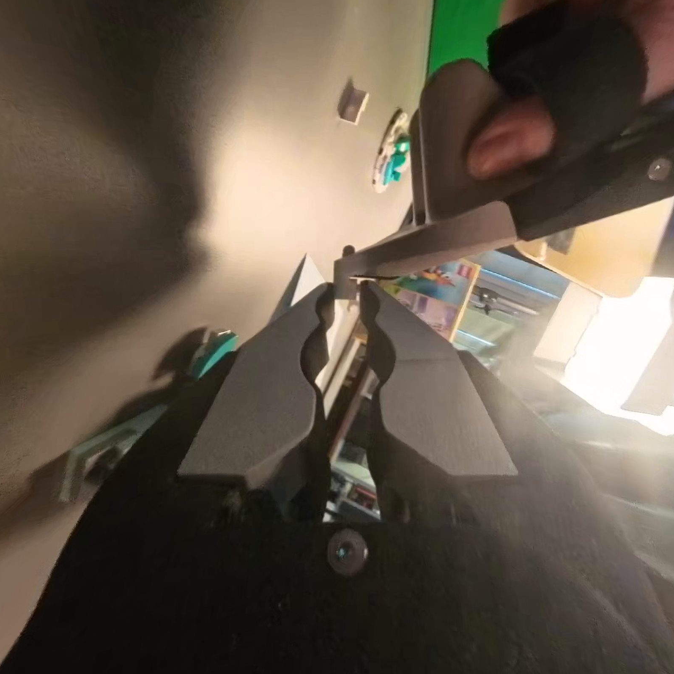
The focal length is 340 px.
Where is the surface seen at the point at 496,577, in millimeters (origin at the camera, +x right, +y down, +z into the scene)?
(22, 33, 49)

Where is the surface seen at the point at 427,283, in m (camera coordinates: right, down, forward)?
(0.149, -0.091, 0.546)

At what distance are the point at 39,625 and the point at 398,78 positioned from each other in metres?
0.288

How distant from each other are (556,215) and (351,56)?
120mm

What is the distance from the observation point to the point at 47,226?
0.216 ft

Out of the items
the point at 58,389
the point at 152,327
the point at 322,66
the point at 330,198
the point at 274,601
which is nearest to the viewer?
the point at 274,601

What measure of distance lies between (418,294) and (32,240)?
0.518 meters

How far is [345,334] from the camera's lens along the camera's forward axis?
0.464m

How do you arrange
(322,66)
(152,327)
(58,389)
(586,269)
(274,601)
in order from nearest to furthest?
(274,601) < (58,389) < (152,327) < (322,66) < (586,269)

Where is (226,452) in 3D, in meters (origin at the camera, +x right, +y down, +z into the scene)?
(-0.022, 0.023, 0.071)

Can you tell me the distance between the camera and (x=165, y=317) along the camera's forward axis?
0.357 ft

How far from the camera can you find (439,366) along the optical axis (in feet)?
0.294

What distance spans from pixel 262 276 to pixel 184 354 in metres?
0.051

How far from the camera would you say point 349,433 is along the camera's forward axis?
329.7 centimetres

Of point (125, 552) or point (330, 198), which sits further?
point (330, 198)

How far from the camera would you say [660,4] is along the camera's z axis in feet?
0.251

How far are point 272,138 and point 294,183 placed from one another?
1.17 inches

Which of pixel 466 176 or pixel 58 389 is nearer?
pixel 58 389

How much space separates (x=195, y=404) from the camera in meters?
0.082

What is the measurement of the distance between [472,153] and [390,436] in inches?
3.55

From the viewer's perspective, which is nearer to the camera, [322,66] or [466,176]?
[466,176]

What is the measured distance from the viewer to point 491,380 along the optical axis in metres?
0.085

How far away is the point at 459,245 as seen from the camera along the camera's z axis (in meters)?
0.110
